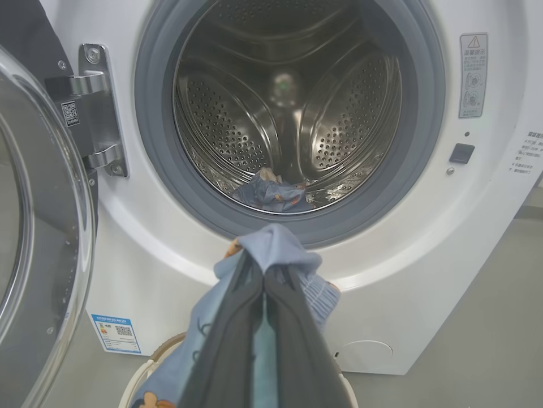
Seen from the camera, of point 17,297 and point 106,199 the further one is point 106,199.
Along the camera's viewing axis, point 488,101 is 277 millimeters out.
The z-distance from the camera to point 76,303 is 193 millimeters.
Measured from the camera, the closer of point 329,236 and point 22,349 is point 22,349.
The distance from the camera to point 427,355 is 578 millimeters.
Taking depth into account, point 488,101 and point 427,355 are 529 millimeters apart.
